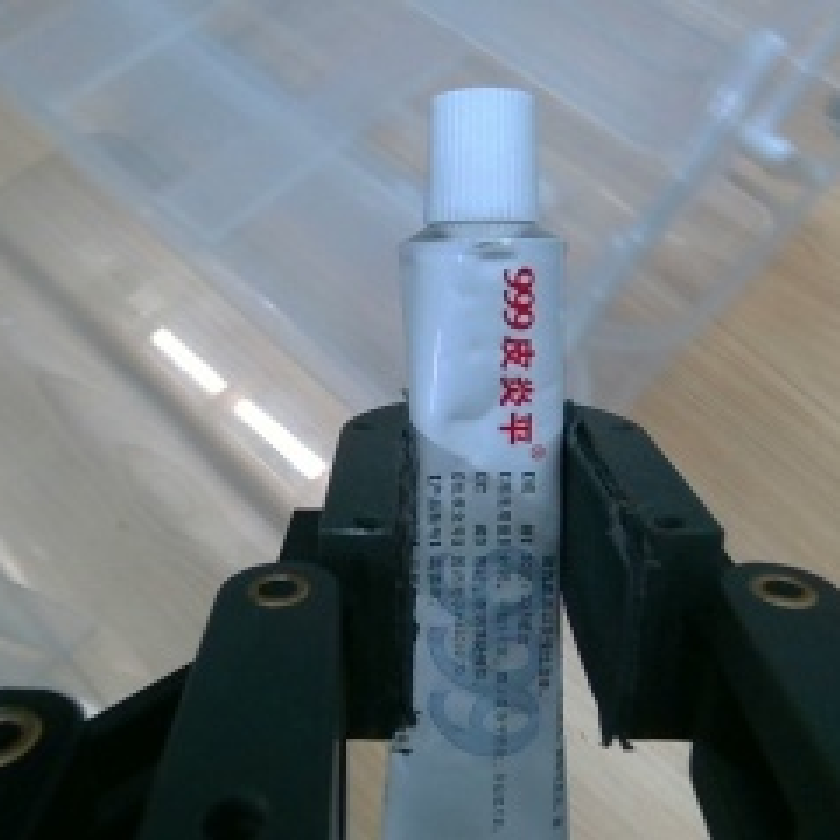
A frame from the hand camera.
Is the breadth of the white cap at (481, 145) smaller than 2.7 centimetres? yes
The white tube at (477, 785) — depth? The camera is separated from the white tube at (477, 785) by 9.2 centimetres.
